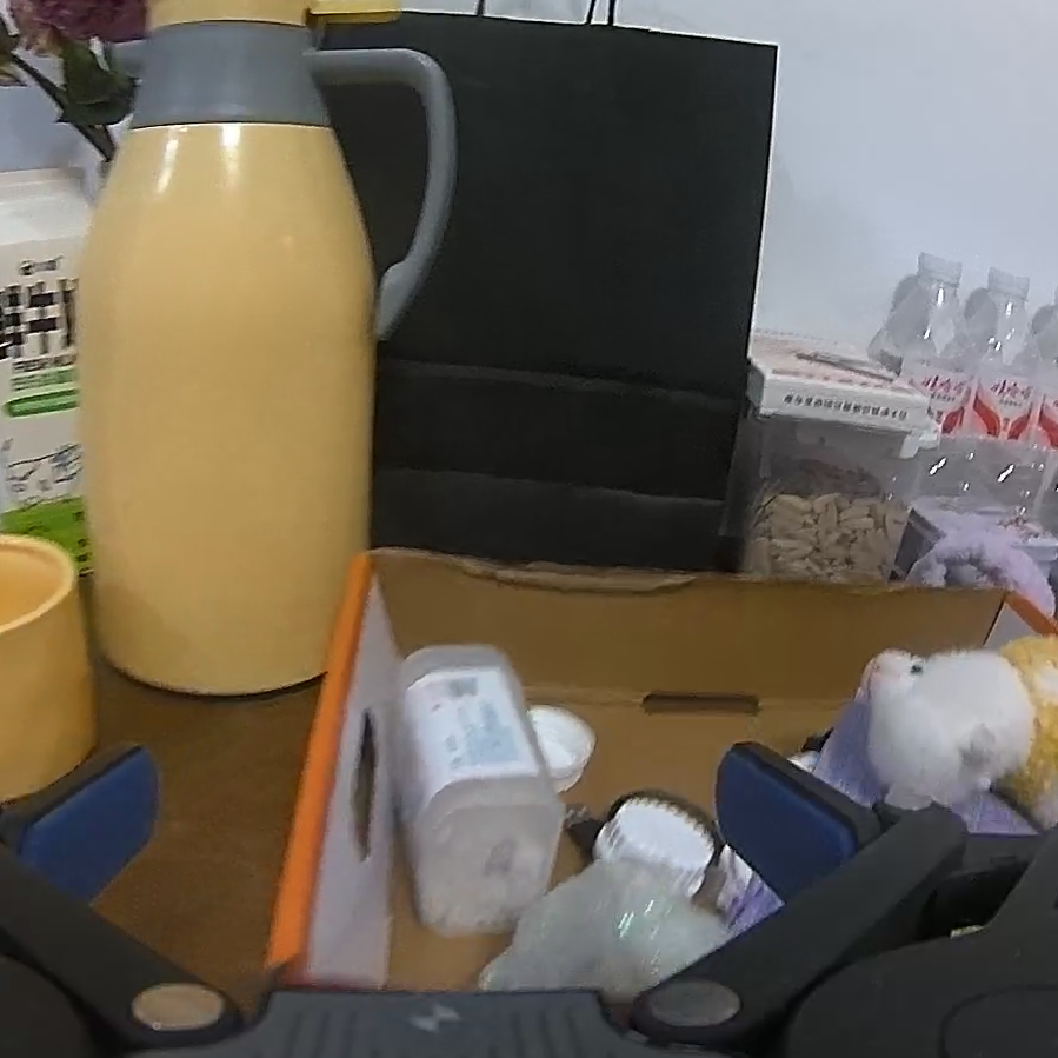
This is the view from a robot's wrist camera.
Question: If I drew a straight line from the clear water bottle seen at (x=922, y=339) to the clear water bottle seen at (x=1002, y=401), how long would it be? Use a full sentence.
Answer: Between the clear water bottle seen at (x=922, y=339) and the clear water bottle seen at (x=1002, y=401), the distance is 3 inches.

